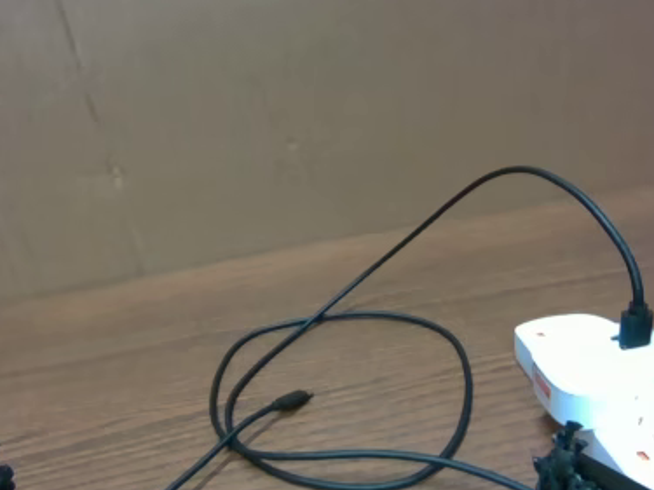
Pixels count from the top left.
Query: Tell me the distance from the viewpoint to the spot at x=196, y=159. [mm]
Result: approx. 590 millimetres
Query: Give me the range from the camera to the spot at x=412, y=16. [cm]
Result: approx. 55.7 centimetres
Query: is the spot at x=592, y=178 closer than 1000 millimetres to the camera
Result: yep
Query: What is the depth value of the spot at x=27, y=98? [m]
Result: approx. 0.551 metres
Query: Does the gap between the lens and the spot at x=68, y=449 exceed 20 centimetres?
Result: yep
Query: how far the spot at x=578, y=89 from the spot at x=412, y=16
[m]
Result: approx. 0.184 metres
